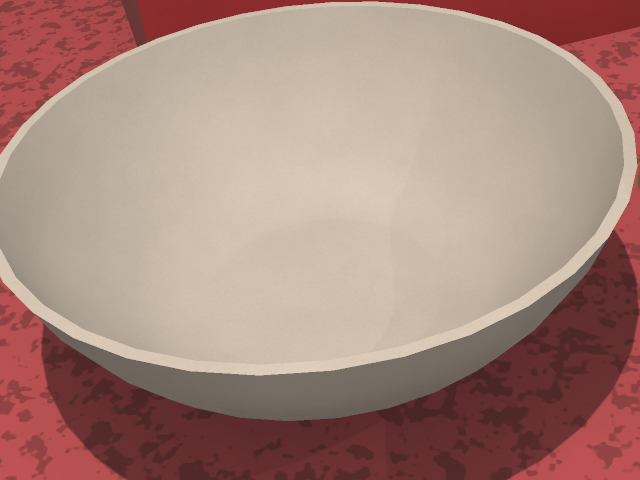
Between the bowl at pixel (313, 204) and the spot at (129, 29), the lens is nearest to the bowl at pixel (313, 204).
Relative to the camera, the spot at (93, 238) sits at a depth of 0.30 m.
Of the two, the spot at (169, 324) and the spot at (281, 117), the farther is the spot at (281, 117).
